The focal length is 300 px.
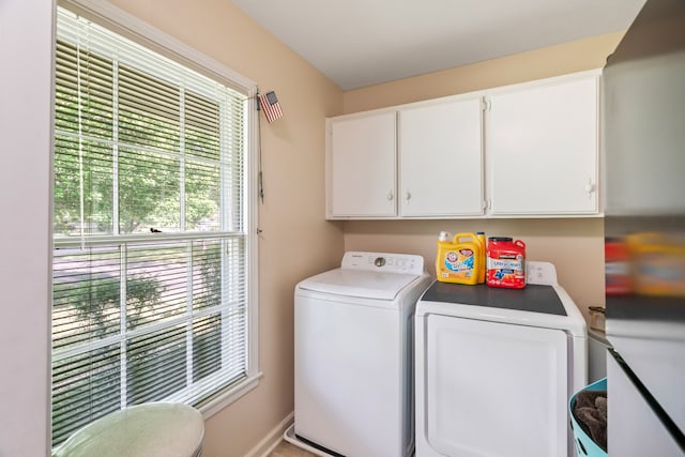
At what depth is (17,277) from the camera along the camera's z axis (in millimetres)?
463

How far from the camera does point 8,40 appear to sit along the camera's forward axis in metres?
0.46

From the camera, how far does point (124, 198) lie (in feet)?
3.81

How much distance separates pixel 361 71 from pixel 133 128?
5.74 ft

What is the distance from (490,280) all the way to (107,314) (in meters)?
1.94

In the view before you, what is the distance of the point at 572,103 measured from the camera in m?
1.69

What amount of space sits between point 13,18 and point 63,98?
0.67 meters

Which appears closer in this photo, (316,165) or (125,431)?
(125,431)

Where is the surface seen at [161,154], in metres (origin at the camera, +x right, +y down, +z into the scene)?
(-0.78, -0.32, 1.28)

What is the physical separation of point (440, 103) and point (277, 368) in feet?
6.82

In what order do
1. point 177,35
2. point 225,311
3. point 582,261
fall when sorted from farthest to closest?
point 582,261 → point 225,311 → point 177,35

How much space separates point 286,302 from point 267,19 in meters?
1.73

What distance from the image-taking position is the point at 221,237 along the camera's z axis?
154 centimetres

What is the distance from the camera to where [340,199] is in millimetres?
2383

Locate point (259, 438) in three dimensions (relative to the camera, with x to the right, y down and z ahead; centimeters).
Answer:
(-49, 125, 177)

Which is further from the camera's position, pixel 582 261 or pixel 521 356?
pixel 582 261

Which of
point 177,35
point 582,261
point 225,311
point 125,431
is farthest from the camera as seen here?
point 582,261

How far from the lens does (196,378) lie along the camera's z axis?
1.44m

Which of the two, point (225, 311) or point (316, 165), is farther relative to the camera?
point (316, 165)

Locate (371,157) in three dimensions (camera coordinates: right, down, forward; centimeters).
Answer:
(22, -54, 225)

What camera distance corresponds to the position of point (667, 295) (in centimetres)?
39

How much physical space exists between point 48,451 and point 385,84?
109 inches

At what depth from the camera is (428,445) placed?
153 cm
